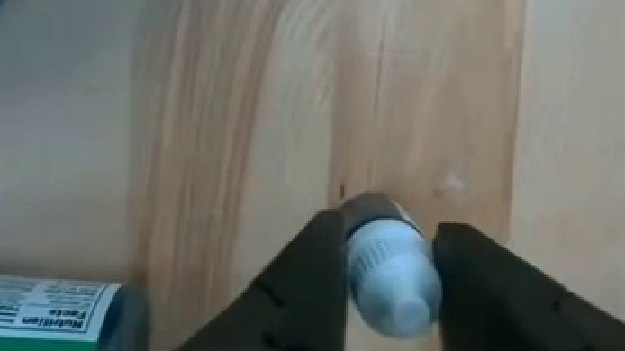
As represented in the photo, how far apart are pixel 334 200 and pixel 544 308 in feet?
0.225

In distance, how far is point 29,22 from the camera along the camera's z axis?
123 mm

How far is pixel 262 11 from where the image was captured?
0.413 ft

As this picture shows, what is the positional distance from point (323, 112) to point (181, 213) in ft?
0.127

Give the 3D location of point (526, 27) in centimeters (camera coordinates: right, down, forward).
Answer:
(4.9, -3.4, 13.0)

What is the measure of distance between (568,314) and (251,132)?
8.0cm

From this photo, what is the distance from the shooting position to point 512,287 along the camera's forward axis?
0.076 metres

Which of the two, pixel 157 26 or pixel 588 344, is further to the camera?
pixel 157 26

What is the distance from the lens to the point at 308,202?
0.437 ft

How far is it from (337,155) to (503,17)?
50mm

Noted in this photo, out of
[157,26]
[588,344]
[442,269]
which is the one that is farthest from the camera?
[157,26]

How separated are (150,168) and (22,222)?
0.030 meters

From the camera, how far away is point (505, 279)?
7.8 centimetres

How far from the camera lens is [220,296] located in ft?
0.444

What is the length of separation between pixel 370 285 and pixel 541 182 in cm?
6.4

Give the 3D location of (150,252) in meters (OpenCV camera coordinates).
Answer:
(-0.036, 0.017, 0.133)

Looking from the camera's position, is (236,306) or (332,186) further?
(332,186)

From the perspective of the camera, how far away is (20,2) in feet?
0.401

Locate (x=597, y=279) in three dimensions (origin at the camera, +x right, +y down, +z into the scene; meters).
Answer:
(0.070, 0.026, 0.142)

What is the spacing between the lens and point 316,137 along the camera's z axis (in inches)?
5.16

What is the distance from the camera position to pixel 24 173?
128mm

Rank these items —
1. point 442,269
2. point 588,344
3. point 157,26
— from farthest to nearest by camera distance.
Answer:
point 157,26
point 442,269
point 588,344

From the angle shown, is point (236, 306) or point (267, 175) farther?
point (267, 175)
